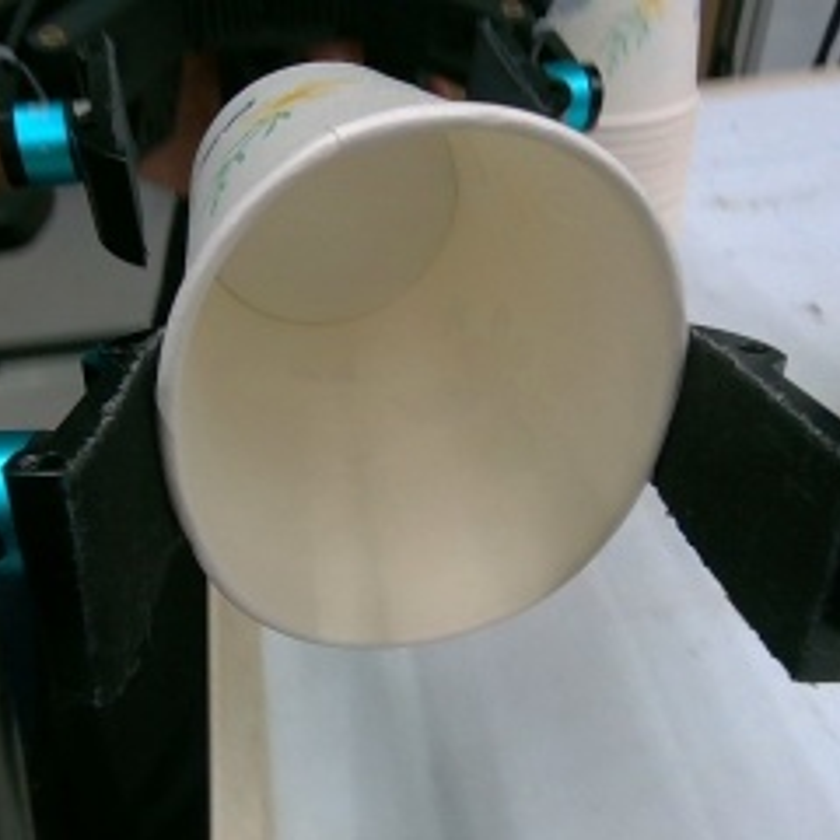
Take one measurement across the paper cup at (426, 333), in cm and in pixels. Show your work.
Actual span: about 6.9 cm
Opposite edges: (369, 643), (469, 106)
Span in the image = sqrt((469 - 369)^2 + (643 - 106)^2) = 546 px
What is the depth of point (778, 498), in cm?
8.0
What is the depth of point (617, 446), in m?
0.107
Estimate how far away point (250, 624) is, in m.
0.234
